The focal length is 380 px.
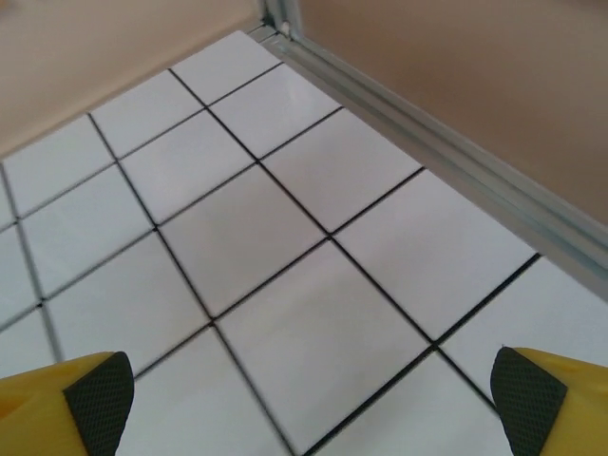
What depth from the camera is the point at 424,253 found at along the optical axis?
25.3 centimetres

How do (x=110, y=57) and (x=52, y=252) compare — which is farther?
(x=110, y=57)

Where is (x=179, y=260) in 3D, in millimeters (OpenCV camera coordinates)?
(-94, 22, 282)

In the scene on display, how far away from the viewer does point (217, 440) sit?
0.212 metres

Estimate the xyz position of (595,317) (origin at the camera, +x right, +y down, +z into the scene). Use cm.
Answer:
(16.8, 4.9, 21.4)

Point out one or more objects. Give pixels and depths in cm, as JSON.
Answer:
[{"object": "aluminium rail", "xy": [456, 161], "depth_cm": 29.1}]

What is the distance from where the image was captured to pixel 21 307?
0.928ft

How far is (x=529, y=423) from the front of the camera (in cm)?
7.9

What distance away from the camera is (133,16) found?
0.400 m

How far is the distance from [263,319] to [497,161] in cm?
21.0

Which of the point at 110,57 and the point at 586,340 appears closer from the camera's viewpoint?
the point at 586,340

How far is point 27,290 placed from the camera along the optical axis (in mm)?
291

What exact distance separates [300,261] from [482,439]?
148mm

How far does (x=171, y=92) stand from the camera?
398mm

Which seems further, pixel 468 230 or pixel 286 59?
pixel 286 59

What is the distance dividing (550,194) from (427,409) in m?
0.172

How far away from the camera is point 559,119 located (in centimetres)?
25.6

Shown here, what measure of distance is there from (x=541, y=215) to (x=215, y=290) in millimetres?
231
